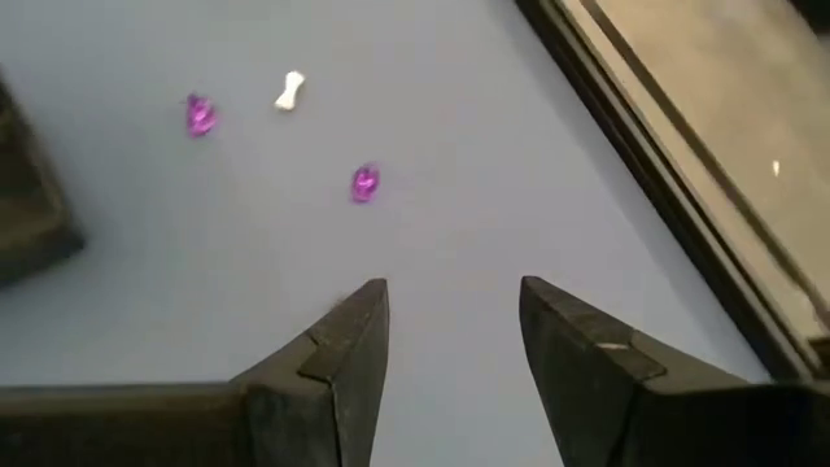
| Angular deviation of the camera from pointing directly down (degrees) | 24° |
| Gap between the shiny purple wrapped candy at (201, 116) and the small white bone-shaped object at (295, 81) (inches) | 1.3 inches |
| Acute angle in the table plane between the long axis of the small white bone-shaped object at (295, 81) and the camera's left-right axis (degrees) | 78° |
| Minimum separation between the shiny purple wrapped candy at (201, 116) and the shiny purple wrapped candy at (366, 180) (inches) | 3.3 inches |
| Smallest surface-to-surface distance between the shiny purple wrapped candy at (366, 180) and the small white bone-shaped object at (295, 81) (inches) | 2.1 inches |
